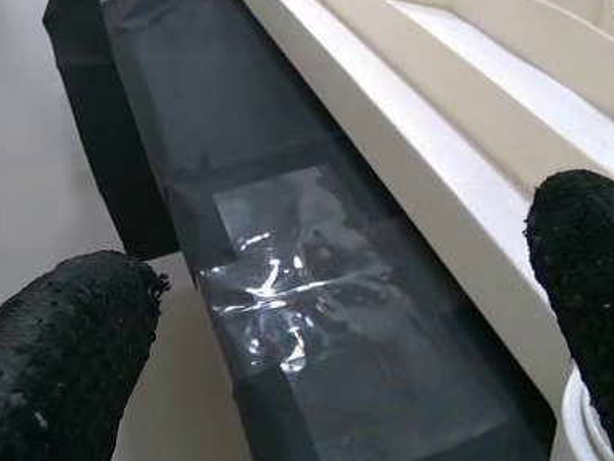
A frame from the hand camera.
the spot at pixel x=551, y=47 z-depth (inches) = 13.0
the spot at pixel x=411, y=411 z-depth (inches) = 7.7
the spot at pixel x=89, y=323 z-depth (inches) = 3.1
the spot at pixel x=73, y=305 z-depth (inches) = 3.1
